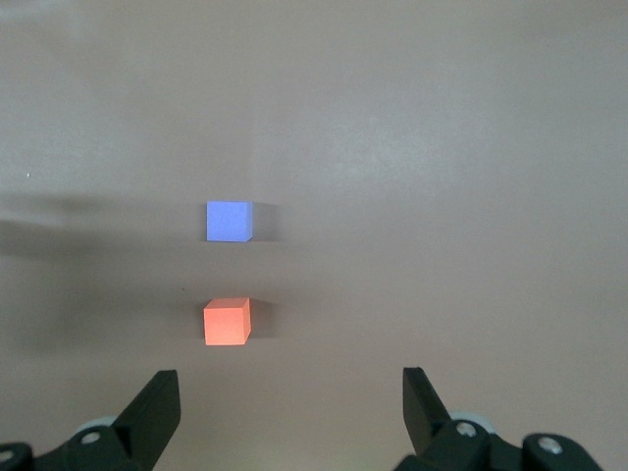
(1) Determine whether the purple block seen at (230,220) is positioned to the right of the gripper in the frame. (Y/N)
Solution: N
